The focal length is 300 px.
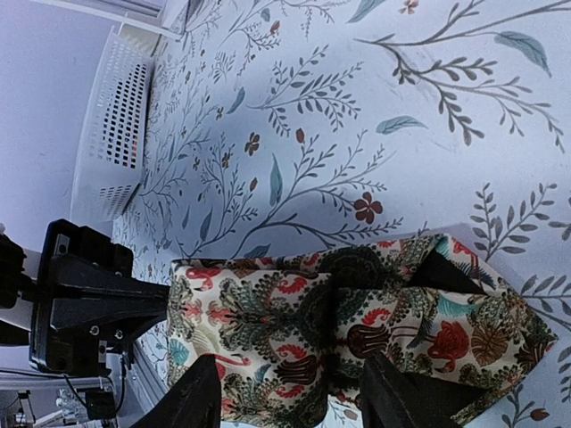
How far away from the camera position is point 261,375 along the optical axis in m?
0.099

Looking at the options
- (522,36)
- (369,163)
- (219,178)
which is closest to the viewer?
(522,36)

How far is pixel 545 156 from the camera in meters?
0.075

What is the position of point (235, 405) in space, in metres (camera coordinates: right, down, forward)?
(-0.020, 0.075, 0.100)

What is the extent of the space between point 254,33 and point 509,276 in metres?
0.243

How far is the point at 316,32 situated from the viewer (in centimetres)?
16.6

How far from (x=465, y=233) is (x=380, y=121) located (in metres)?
0.062

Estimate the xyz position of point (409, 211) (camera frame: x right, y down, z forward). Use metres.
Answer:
(0.049, 0.000, 0.116)

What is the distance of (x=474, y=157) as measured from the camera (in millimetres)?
96

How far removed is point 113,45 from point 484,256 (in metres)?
0.591

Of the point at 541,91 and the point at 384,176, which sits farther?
the point at 384,176

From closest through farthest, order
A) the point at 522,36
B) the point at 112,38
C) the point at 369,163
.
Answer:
the point at 522,36
the point at 369,163
the point at 112,38

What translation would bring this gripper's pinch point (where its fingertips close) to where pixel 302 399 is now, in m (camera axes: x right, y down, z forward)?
(0.004, 0.016, 0.003)

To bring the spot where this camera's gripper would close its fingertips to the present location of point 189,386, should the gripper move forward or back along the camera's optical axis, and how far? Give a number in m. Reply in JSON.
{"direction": "back", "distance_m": 0.022}

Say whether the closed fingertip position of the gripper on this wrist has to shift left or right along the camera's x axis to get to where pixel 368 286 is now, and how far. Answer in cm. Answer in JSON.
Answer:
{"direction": "right", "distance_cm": 2.9}

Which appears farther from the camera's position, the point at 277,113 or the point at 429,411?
the point at 277,113

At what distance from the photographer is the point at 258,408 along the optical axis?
9.8cm

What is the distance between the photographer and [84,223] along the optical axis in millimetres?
466

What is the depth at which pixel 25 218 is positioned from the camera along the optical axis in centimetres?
53.4

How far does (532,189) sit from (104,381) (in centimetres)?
96.2

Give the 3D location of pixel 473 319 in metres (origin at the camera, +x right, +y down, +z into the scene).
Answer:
(0.060, 0.035, 0.081)

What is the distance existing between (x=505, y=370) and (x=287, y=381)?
75mm

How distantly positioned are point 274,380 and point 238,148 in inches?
6.48

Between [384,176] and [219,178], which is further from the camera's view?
[219,178]

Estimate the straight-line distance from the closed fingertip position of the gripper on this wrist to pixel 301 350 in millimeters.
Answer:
7

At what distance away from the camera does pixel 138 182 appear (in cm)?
43.0

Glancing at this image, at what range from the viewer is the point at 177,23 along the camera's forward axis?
15.22 inches
